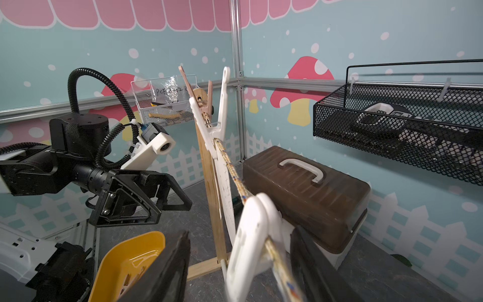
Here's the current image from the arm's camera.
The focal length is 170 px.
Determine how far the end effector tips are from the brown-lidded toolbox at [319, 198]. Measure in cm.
35.7
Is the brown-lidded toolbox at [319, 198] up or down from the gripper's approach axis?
down
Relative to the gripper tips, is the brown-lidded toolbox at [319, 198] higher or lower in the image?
higher
